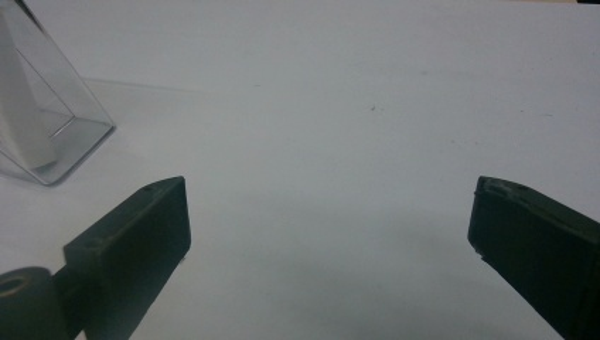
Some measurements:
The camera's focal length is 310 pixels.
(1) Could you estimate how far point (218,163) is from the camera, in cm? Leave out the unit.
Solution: 18.2
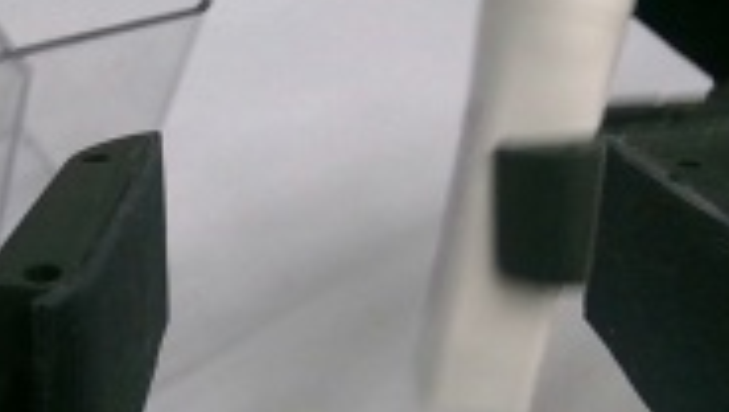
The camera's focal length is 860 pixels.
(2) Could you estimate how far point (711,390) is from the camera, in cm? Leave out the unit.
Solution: 8.6
